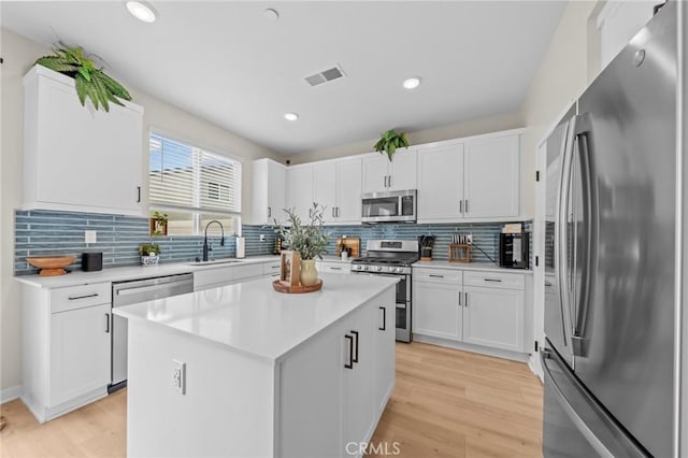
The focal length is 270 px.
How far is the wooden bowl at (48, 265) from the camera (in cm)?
208.2
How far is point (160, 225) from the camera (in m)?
3.01
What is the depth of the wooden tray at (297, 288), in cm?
159.7
